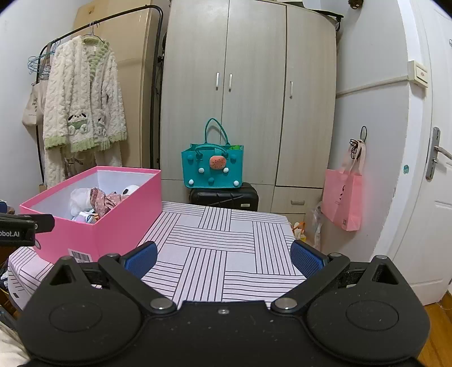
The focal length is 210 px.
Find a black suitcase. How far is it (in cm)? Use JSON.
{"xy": [225, 198], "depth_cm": 102.8}
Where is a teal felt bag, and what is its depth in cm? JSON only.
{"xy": [212, 166], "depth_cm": 97.4}
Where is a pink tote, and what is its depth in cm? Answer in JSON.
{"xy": [343, 203], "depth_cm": 87.8}
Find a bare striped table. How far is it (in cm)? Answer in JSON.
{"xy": [226, 240], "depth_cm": 42.7}
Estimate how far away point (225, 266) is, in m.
0.350
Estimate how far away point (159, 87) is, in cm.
126.0
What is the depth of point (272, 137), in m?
1.145
